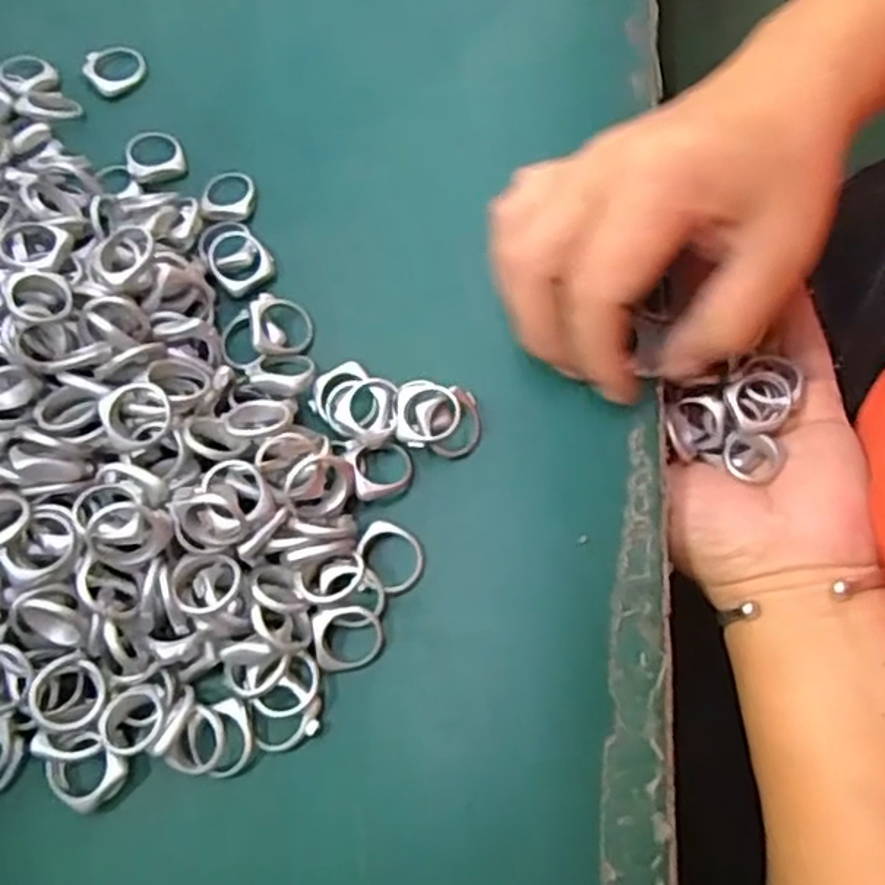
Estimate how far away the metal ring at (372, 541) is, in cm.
28.0
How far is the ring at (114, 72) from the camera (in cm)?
35.5
